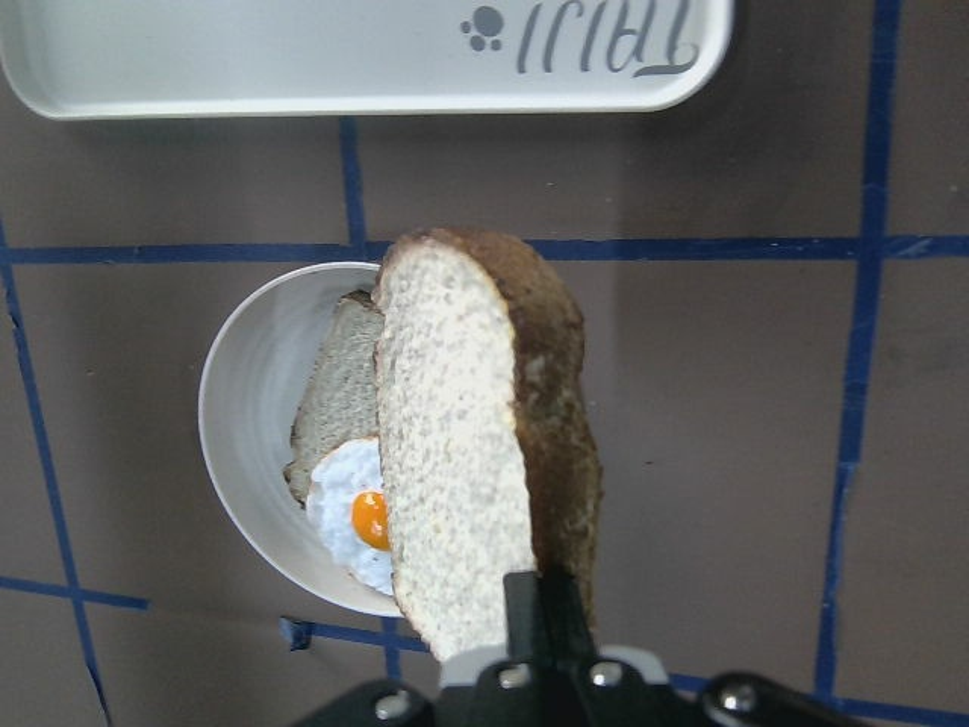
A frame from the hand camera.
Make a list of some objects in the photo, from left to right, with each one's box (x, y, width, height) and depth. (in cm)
- white tray: [0, 0, 733, 118]; 38.5 cm
- white bowl: [198, 262, 202, 354]; 39.4 cm
- bread slice: [283, 291, 100, 213]; 37.5 cm
- fried egg: [306, 438, 86, 157]; 38.0 cm
- bread slice: [374, 229, 227, 431]; 15.8 cm

